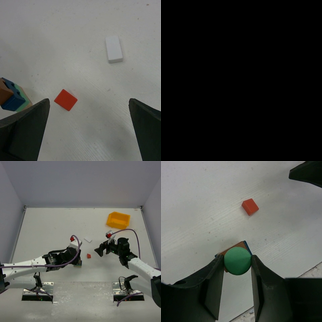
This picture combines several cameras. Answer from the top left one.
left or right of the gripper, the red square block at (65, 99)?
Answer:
left
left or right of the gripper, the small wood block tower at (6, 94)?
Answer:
left
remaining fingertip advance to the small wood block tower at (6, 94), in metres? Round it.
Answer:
0.05 metres
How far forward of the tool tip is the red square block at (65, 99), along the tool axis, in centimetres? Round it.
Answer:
6 centimetres
